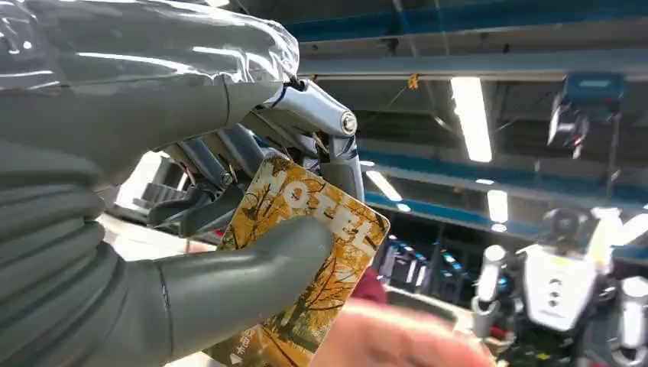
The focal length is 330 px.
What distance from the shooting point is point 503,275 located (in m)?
1.626

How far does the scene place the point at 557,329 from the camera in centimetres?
138.6

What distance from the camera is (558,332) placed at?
1415 mm

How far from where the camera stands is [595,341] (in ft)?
4.576

